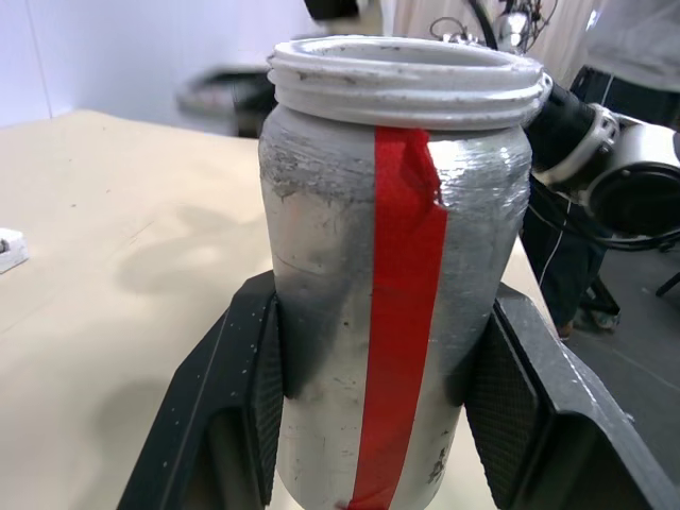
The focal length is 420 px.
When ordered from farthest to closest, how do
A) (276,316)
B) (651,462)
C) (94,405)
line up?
(94,405) > (276,316) > (651,462)

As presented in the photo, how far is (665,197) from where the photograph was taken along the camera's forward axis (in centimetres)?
26.6

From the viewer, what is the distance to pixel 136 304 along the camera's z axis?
0.983 feet

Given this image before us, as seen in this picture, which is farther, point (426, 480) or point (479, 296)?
point (426, 480)

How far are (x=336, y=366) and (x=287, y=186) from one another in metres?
0.03

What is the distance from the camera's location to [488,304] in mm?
69

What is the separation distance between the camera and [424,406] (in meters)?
0.07

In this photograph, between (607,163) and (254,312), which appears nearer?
(254,312)

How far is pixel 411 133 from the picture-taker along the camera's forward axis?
57 mm

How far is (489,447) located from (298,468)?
0.04 meters

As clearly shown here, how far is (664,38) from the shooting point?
932 mm

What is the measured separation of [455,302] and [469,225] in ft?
0.04

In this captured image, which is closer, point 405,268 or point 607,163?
point 405,268

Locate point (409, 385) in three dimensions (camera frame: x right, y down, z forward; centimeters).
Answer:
(1.2, 2.2, 7.1)

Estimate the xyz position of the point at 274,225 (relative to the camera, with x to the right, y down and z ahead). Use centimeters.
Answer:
(-1.0, -0.5, 6.9)

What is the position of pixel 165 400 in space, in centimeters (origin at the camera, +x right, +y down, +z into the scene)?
(-2.5, 2.1, 6.1)

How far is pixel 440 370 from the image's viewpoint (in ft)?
0.23

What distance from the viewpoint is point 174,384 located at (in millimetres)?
62

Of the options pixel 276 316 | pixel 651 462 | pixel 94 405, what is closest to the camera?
pixel 651 462

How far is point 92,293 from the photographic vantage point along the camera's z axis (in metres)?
0.30

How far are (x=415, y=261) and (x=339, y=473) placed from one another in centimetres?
5.0
